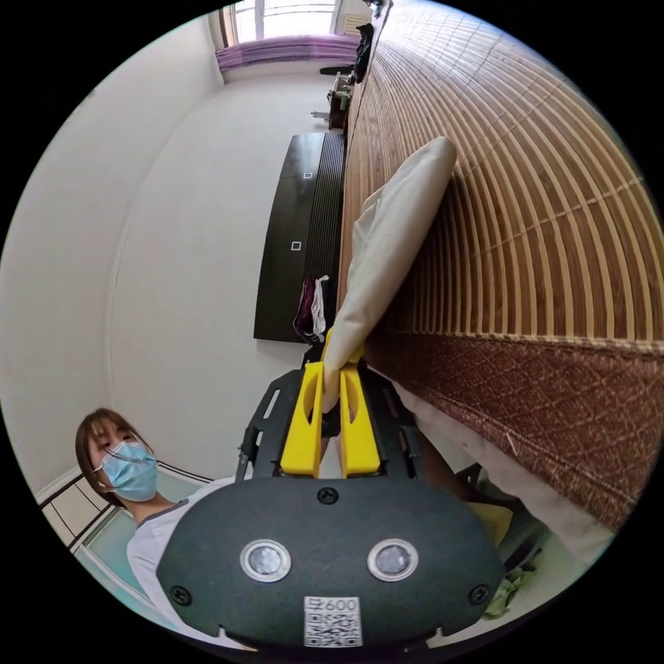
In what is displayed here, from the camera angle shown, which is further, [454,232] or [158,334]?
[158,334]

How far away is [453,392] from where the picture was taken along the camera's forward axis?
0.185 m

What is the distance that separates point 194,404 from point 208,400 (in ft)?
0.725

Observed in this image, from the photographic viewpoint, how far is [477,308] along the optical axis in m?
0.158

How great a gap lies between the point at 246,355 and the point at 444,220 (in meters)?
1.921

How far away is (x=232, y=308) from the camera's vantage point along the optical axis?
5.813 feet

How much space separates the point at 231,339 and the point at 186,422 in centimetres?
123.2

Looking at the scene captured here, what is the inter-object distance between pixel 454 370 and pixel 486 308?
0.248 ft

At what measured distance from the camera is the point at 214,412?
6.154 feet

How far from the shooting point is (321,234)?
1.664m

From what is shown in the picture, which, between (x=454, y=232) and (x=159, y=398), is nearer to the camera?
(x=454, y=232)

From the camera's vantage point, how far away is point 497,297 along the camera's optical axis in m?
0.131

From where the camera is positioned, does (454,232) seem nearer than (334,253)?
Yes

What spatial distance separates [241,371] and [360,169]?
1.901 metres

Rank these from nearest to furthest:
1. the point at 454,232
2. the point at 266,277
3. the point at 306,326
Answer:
1. the point at 454,232
2. the point at 306,326
3. the point at 266,277

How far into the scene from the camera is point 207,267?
170.3 centimetres

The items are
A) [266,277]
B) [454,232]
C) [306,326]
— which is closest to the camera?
[454,232]

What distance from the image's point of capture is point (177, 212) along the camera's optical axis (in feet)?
5.180

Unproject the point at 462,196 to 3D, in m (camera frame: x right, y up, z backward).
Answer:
(0.152, 0.165, -0.152)

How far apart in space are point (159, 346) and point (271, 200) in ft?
6.668

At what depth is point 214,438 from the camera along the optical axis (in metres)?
1.912

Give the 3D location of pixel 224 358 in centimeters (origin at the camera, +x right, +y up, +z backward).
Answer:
(-105.8, -16.5, -182.1)

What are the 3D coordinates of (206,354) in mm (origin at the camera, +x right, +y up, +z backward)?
(-1269, -125, -1800)
